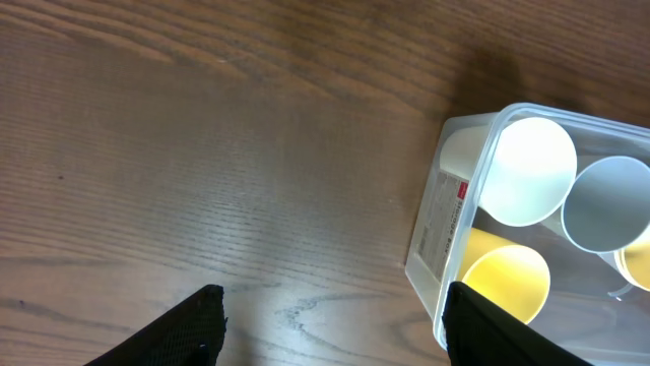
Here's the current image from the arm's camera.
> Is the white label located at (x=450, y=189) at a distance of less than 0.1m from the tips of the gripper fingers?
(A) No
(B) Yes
A
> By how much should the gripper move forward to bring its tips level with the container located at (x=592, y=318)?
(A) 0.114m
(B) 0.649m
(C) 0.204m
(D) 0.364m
C
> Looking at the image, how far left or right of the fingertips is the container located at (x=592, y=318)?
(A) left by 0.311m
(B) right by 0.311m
B
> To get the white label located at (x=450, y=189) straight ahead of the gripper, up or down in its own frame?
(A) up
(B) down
B
